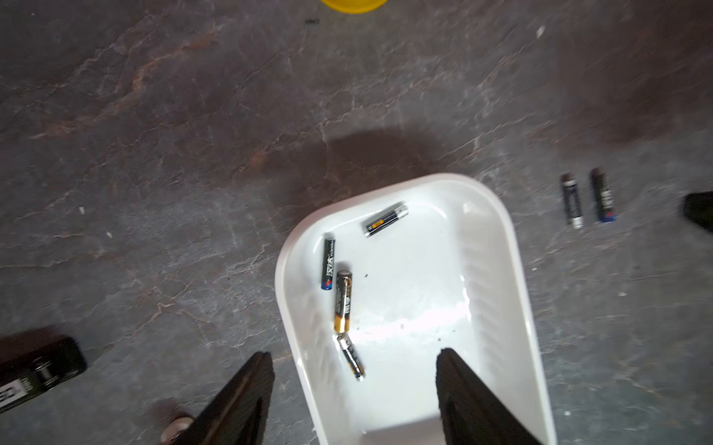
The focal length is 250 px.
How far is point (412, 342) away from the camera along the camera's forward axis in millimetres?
237

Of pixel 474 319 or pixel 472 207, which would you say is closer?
pixel 472 207

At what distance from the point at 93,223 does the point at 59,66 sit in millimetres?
123

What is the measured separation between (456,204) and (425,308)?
97mm

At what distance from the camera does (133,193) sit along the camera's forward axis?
0.216 m

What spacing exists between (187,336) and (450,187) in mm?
256

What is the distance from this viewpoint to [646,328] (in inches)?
9.93

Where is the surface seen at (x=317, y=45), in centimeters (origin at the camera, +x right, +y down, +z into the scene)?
(-3.1, -14.0, 21.4)

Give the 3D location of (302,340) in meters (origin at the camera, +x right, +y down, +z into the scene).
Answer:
(-0.036, 0.078, 0.175)

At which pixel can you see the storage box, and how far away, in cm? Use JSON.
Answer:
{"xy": [497, 270], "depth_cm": 18.8}

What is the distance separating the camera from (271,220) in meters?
0.224

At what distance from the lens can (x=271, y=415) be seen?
238 millimetres

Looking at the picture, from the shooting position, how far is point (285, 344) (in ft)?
0.767

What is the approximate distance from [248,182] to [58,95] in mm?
166

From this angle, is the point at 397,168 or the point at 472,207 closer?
the point at 472,207

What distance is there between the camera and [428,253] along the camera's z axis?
0.756 feet

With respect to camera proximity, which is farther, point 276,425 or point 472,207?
point 276,425

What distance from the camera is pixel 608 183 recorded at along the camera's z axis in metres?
0.237
